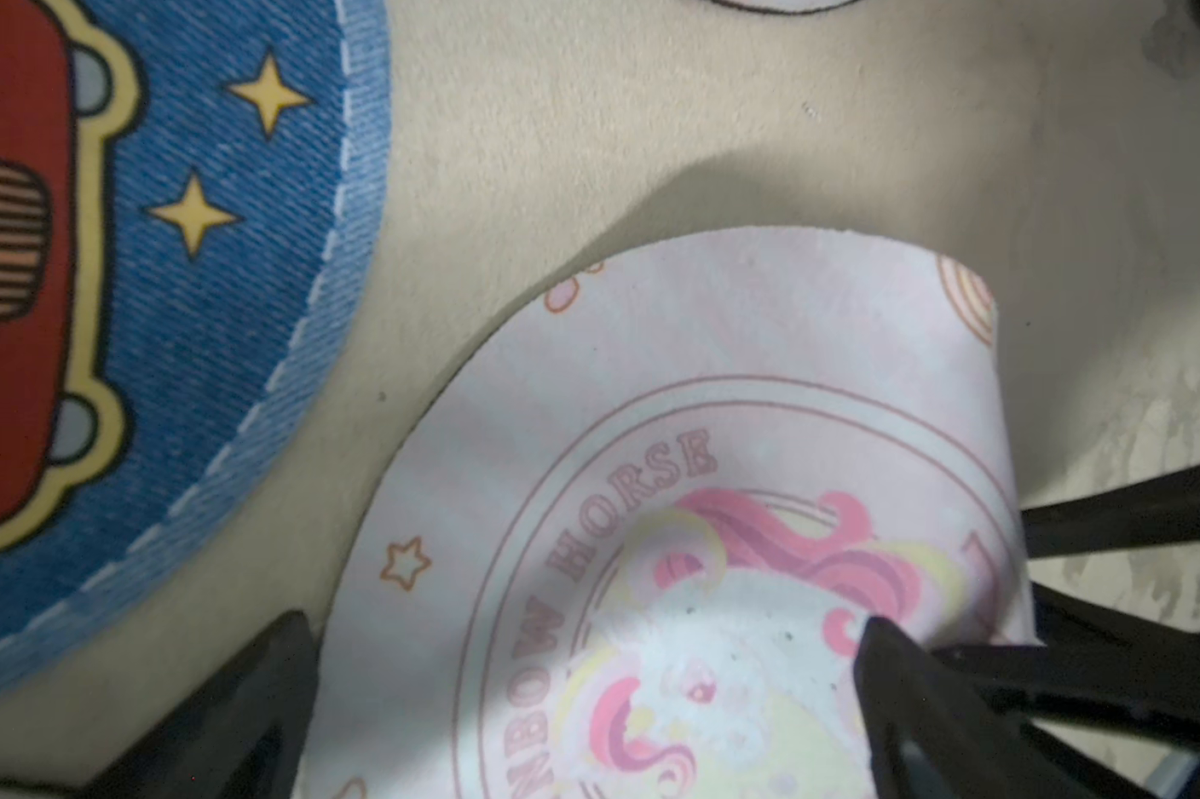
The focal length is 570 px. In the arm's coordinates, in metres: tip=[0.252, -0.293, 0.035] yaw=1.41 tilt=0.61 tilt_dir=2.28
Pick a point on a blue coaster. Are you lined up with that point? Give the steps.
Blue coaster: pixel (72, 181)
Spot straight below the gripper: (561, 597)
Gap right in the picture ≈ -0.073 m
Gap up in the picture ≈ 0.069 m
Picture right, in the arm's axes = (cos(yaw), sin(yaw)) = (cos(1.41), sin(1.41)) = (0.160, 0.987)
Picture up, in the arm's axes = (-sin(yaw), cos(yaw)) = (-0.987, 0.160)
Move = gap right × picture right + gap up × picture up = -0.073 × (0.160, 0.987) + 0.069 × (-0.987, 0.160) = (-0.080, -0.061) m
Goal = tip + move = (0.252, -0.293) + (-0.080, -0.061) = (0.172, -0.354) m
Distance to move = √((-0.080)² + (-0.061)²) = 0.101 m
Lined up (within 0.02 m)? 0.101 ≥ 0.02, so no
